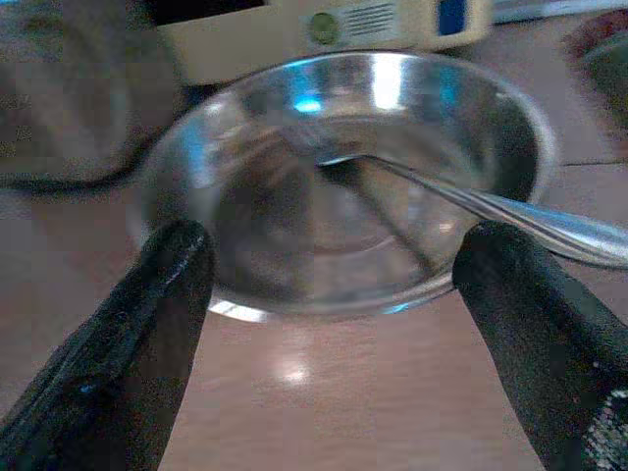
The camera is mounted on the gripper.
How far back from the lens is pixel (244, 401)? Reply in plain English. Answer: Pixel (244, 401) lies at roughly 13.1 centimeters from the camera.
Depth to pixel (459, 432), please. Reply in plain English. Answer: Pixel (459, 432) has a depth from the camera of 11.1 centimeters.
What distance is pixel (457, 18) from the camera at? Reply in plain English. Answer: The camera's distance to pixel (457, 18) comes out to 23.3 centimeters.
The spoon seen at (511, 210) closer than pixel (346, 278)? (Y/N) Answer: Y
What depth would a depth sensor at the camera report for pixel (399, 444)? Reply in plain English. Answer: Pixel (399, 444) has a depth from the camera of 11.2 centimeters.
